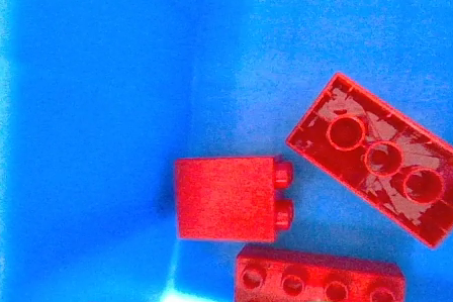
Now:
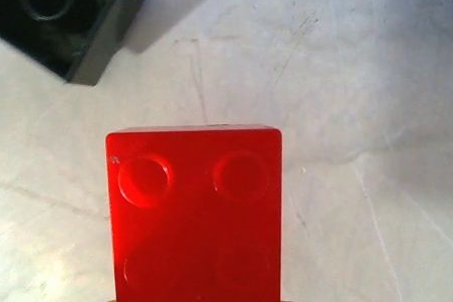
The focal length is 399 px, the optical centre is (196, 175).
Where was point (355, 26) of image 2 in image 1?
out of view
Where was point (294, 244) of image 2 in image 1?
out of view
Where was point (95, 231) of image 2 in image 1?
out of view
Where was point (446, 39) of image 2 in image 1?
out of view
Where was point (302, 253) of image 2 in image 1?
out of view
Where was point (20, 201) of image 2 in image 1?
out of view
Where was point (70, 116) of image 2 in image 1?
out of view
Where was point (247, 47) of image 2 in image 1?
out of view
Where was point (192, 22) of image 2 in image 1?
out of view
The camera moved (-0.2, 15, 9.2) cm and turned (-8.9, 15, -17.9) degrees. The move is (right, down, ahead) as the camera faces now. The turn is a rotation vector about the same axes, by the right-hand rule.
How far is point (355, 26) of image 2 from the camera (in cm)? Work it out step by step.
Same point in image 1: out of view, so can't triangulate
Depth by eye ~ 10.7 cm
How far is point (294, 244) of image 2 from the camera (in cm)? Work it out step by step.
Same point in image 1: out of view, so can't triangulate
Depth by eye ~ 11.9 cm
